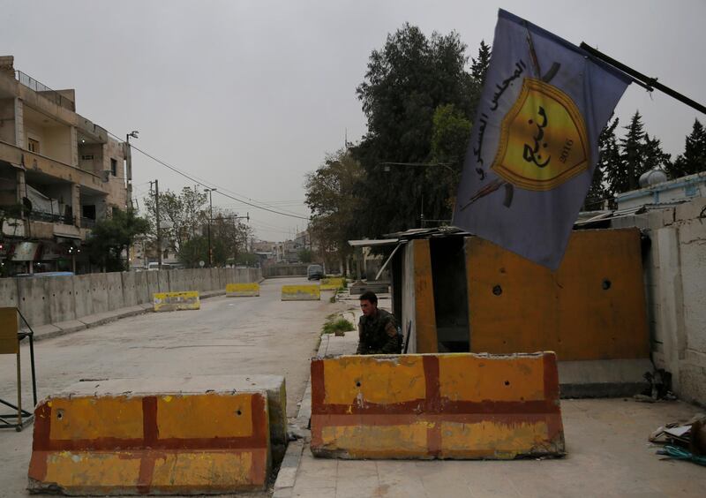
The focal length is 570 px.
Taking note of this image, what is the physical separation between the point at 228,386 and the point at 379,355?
4.59ft

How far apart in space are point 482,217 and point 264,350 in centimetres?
956

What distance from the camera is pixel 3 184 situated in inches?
1230

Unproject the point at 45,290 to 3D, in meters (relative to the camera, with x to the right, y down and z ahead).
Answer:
(-9.83, 1.31, 18.12)

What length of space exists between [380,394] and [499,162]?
2302mm

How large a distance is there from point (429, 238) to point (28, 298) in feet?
46.5

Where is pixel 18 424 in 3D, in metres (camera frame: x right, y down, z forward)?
(-3.93, 2.06, 6.68)

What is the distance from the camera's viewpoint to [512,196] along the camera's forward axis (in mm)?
4496

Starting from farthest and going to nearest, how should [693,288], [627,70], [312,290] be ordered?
1. [312,290]
2. [693,288]
3. [627,70]

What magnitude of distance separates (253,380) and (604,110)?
393 centimetres

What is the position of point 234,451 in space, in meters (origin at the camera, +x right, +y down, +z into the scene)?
(-1.00, 1.71, 4.79)

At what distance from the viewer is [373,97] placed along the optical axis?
38.8 metres

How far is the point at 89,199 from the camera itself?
42625 millimetres

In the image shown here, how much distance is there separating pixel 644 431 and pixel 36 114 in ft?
124

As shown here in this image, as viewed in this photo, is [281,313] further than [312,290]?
No

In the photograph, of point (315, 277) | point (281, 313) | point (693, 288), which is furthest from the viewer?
point (315, 277)

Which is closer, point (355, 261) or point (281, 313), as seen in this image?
point (281, 313)

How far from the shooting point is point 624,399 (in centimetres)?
709

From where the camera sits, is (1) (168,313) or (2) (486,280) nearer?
(2) (486,280)

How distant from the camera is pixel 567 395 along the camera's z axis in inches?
285

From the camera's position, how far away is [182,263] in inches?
2741

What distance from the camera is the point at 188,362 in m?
11.3

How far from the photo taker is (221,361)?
1149cm
